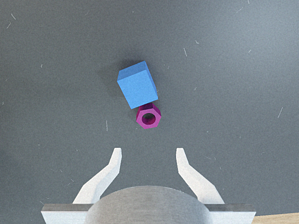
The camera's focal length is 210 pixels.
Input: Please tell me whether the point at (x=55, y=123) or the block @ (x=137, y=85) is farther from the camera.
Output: The point at (x=55, y=123)
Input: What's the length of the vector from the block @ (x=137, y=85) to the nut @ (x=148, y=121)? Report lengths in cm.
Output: 7.8 centimetres
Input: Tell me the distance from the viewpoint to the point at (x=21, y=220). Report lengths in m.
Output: 0.424 metres
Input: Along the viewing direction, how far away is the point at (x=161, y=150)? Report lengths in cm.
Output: 34.8 centimetres
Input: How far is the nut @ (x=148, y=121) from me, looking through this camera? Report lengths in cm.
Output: 30.8 centimetres
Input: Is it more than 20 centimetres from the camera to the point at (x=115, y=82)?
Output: Yes
